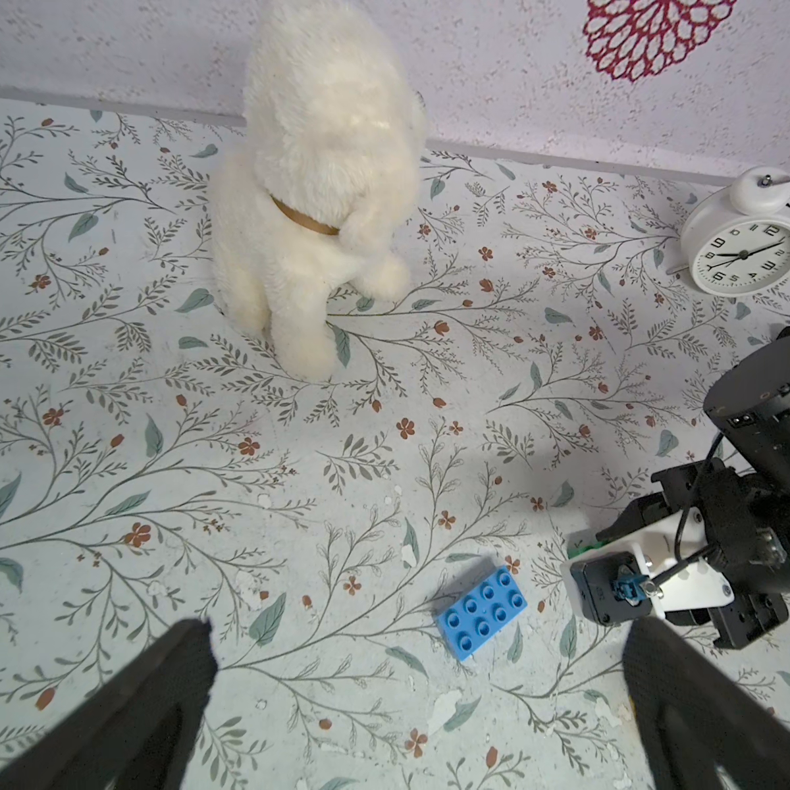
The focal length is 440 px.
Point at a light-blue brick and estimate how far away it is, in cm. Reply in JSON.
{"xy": [482, 613], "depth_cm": 31.5}
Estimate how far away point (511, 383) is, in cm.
41.4
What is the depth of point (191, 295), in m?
0.377
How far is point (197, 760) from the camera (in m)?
0.265
